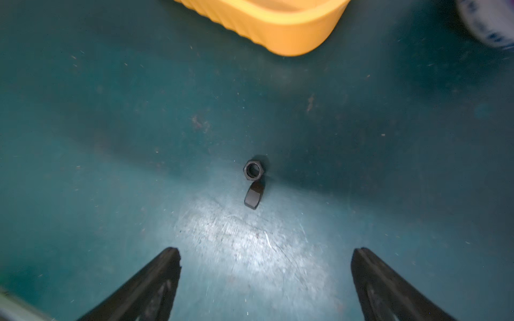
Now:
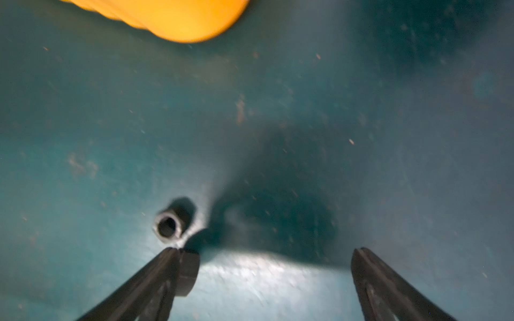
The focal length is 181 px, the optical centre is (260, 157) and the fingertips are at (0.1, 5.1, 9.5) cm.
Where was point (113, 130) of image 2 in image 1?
[224, 104]
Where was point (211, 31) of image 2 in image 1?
[302, 51]
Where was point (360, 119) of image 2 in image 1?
[391, 120]
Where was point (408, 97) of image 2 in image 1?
[427, 111]
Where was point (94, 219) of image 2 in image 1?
[202, 159]
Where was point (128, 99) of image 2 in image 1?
[237, 86]
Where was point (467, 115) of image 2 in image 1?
[468, 129]
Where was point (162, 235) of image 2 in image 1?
[248, 175]
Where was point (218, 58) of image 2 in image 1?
[300, 68]
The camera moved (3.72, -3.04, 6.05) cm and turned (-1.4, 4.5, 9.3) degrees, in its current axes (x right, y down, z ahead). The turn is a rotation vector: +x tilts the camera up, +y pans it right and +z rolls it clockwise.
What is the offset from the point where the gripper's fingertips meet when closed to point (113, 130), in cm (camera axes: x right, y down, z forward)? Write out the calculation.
In image 1: (224, 104)
Lens distortion: small
Corrected for the turn = (224, 104) rotated by (1.4, -4.5, -9.3) degrees = (200, 106)
Shift in x = 200 - 113 = 87 px
Pixels from centre = 200 - 260 = -60 px
Depth = (focal length · move right - pixels from centre · move ahead) / shift = (181 · 3.72 - (-60) · 6.05) / 87 = (673.32 - (-363)) / 87 = 1036.32 / 87 = 11.9 cm
Right of the camera ≈ -9.8 cm
Down from the camera ≈ -1.7 cm
From the fingertips = (right, down, depth) - fingertips = (-9.8, -1.7, 11.9) - (0.1, 5.1, 9.5) = (-9.9, -6.8, 2.4) cm
Between the fingers? no
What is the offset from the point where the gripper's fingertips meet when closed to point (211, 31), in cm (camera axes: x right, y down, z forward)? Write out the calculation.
In image 1: (302, 51)
Lens distortion: small
Corrected for the turn = (302, 51) rotated by (1.4, -4.5, -9.3) degrees = (270, 42)
Shift in x = 270 - 211 = 59 px
Pixels from centre = 270 - 260 = 10 px
Depth = (focal length · move right - pixels from centre · move ahead) / shift = (181 · 3.72 - 10 · 6.05) / 59 = (673.32 - 60.5) / 59 = 612.82 / 59 = 10.4 cm
Right of the camera ≈ -2.9 cm
Down from the camera ≈ -6.8 cm
From the fingertips = (right, down, depth) - fingertips = (-2.9, -6.8, 10.4) - (0.1, 5.1, 9.5) = (-3.0, -11.9, 0.9) cm
Between the fingers? no
